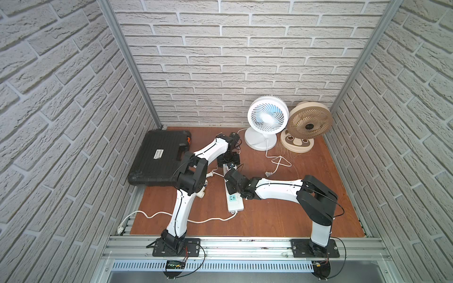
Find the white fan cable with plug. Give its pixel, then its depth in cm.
(278, 160), 92.8 cm
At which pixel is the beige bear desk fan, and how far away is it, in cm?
(307, 121), 91.9 cm
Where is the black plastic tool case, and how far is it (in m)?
(161, 154), 0.981 m
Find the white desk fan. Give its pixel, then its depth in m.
(267, 115), 0.905 m
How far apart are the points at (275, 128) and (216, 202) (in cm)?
51.0
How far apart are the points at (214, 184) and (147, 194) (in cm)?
35.6
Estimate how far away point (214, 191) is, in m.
0.924
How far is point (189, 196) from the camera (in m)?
0.602
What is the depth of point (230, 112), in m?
1.176
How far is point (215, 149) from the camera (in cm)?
67.7
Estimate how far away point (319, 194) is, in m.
0.522
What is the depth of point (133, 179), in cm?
88.8
